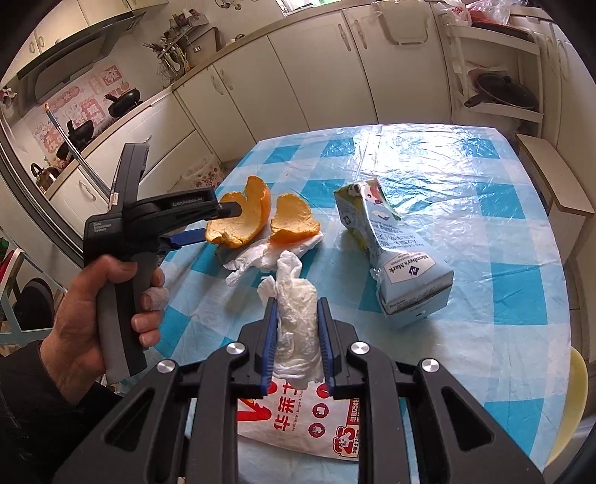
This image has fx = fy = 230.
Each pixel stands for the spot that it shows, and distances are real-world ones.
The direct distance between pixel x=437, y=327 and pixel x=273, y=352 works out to twelve centimetres.
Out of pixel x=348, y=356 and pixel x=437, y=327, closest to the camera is pixel x=348, y=356.
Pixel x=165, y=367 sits six centimetres from the camera.
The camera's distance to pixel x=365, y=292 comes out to eighteen centimetres.
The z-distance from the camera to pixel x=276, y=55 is seventy-nine centimetres.
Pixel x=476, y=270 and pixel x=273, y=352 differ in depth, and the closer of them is pixel x=273, y=352.
